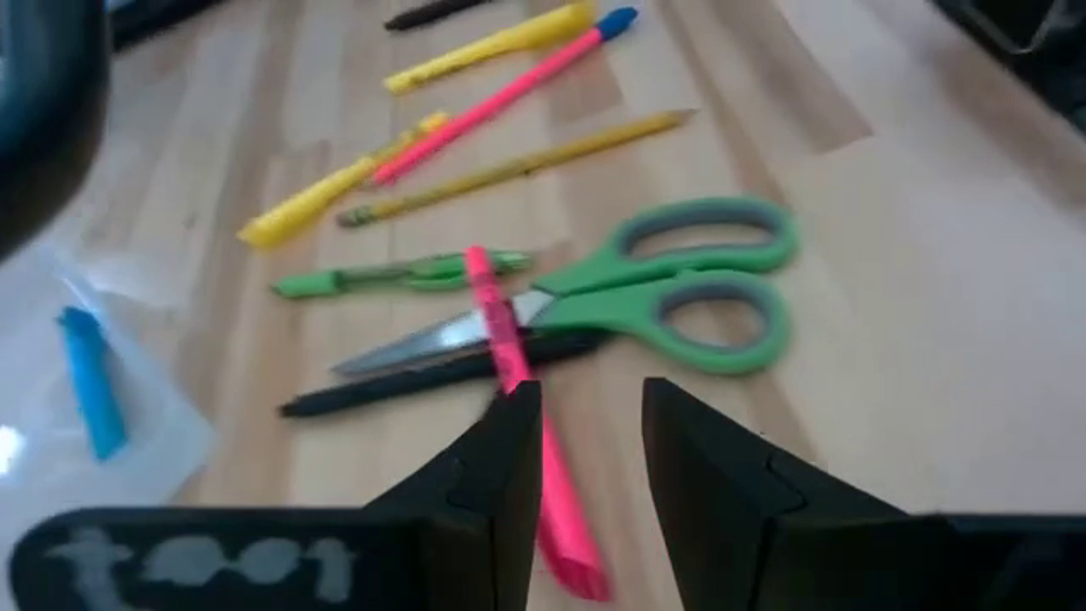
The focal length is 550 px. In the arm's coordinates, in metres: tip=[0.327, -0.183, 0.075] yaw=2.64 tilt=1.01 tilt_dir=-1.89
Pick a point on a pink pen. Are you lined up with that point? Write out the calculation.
Pink pen: at (562, 510)
Going straight down, the gripper lands at: (651, 517)
Error right in the image ~ -0.027 m
Error up in the image ~ 0.003 m
Image right, in the arm's axes = (cos(yaw), sin(yaw)) = (cos(2.64), sin(2.64)) = (-0.877, 0.481)
Image up, in the arm's axes = (-sin(yaw), cos(yaw)) = (-0.481, -0.877)
Move = error right * image right + error up * image up = -0.027 * (-0.877, 0.481) + 0.003 * (-0.481, -0.877) = (0.022, -0.016) m
New position = tip + move = (0.327, -0.183) + (0.022, -0.016) = (0.349, -0.199) m
Distance to move = sqrt(0.022**2 + (-0.016)**2) = 0.027 m
Lined up (within 0.02 m)? 0.027 >= 0.02, so no
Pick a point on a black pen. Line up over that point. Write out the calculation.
Black pen: at (425, 377)
Going straight down, the gripper lands at: (651, 517)
Error right in the image ~ -0.082 m
Error up in the image ~ 0.059 m
Image right, in the arm's axes = (cos(yaw), sin(yaw)) = (cos(2.64), sin(2.64)) = (-0.877, 0.481)
Image up, in the arm's axes = (-sin(yaw), cos(yaw)) = (-0.481, -0.877)
Move = error right * image right + error up * image up = -0.082 * (-0.877, 0.481) + 0.059 * (-0.481, -0.877) = (0.044, -0.091) m
New position = tip + move = (0.327, -0.183) + (0.044, -0.091) = (0.371, -0.274) m
Distance to move = sqrt(0.044**2 + (-0.091)**2) = 0.101 m
Lined up before moving (within 0.02 m)? 0.101 >= 0.02, so no
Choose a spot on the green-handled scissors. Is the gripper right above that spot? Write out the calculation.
Green-handled scissors: at (681, 297)
Going straight down, the gripper lands at: (651, 517)
Error right in the image ~ 0.020 m
Error up in the image ~ 0.075 m
Image right, in the arm's axes = (cos(yaw), sin(yaw)) = (cos(2.64), sin(2.64)) = (-0.877, 0.481)
Image up, in the arm's axes = (-sin(yaw), cos(yaw)) = (-0.481, -0.877)
Move = error right * image right + error up * image up = 0.020 * (-0.877, 0.481) + 0.075 * (-0.481, -0.877) = (-0.054, -0.056) m
New position = tip + move = (0.327, -0.183) + (-0.054, -0.056) = (0.273, -0.239) m
Distance to move = sqrt((-0.054)**2 + (-0.056)**2) = 0.078 m
Lined up (within 0.02 m)? 0.078 >= 0.02, so no
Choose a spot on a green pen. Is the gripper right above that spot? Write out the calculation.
Green pen: at (391, 277)
Going straight down, the gripper lands at: (651, 517)
Error right in the image ~ -0.108 m
Error up in the image ~ 0.116 m
Image right, in the arm's axes = (cos(yaw), sin(yaw)) = (cos(2.64), sin(2.64)) = (-0.877, 0.481)
Image up, in the arm's axes = (-sin(yaw), cos(yaw)) = (-0.481, -0.877)
Move = error right * image right + error up * image up = -0.108 * (-0.877, 0.481) + 0.116 * (-0.481, -0.877) = (0.039, -0.154) m
New position = tip + move = (0.327, -0.183) + (0.039, -0.154) = (0.366, -0.337) m
Distance to move = sqrt(0.039**2 + (-0.154)**2) = 0.159 m
Lined up (within 0.02 m)? 0.159 >= 0.02, so no
